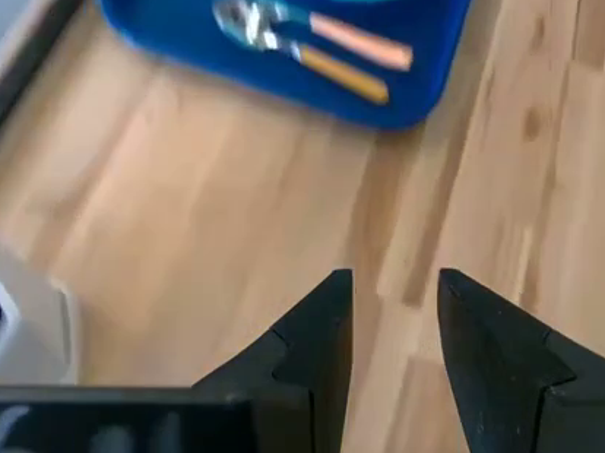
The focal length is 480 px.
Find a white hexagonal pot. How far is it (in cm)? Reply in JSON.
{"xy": [28, 357], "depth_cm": 28.2}
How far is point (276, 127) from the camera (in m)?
0.461
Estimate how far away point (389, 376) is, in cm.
40.7
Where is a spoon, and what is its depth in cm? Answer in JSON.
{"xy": [243, 22], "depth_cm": 47.7}
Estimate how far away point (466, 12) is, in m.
0.538
